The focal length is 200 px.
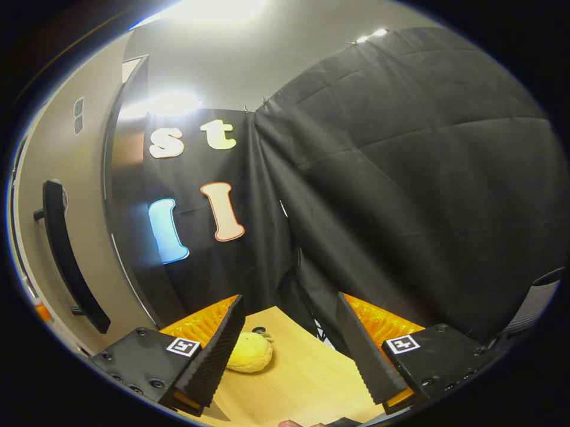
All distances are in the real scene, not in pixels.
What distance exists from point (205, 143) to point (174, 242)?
0.612 m

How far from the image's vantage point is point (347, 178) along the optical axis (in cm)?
65.0

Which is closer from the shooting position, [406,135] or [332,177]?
[406,135]

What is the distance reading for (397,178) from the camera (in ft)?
1.675

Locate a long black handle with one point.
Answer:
[66, 254]

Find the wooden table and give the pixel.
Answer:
[299, 380]

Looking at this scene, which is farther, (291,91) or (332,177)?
(291,91)

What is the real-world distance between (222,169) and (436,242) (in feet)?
3.245

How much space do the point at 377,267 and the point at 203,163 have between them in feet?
3.065

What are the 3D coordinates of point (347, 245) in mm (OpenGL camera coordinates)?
(239, -141, -688)

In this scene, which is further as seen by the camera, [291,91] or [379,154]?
[291,91]

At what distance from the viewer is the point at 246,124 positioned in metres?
1.115

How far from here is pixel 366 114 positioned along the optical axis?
1.810 feet

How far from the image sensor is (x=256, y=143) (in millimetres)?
1094

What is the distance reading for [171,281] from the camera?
602 millimetres

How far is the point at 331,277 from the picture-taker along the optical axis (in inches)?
30.27

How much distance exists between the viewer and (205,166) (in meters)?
0.861

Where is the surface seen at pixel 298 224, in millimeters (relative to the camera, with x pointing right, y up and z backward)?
(64, -59, -895)

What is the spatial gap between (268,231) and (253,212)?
0.136 meters
